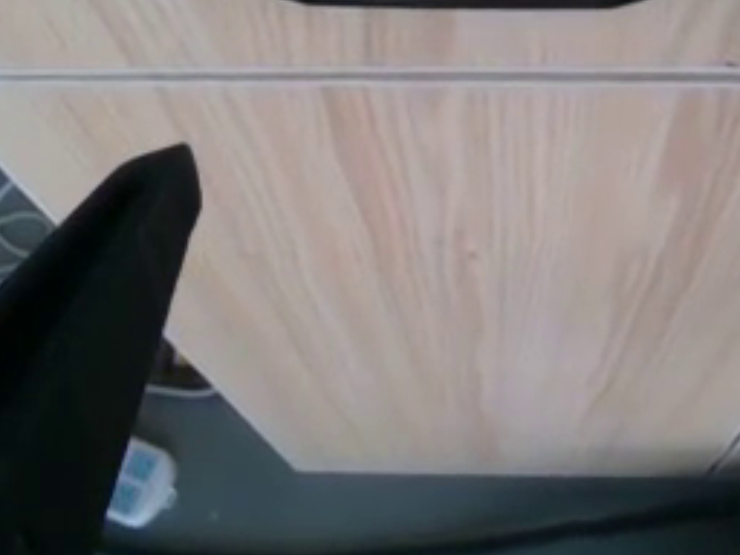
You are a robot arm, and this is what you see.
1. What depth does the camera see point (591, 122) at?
approx. 15.2 inches
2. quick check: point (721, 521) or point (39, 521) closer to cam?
point (39, 521)
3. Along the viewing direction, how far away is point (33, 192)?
approx. 18.9 inches
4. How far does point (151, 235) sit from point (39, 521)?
approx. 1.5 inches
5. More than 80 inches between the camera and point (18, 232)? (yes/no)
no
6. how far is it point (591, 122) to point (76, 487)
approx. 12.6 inches
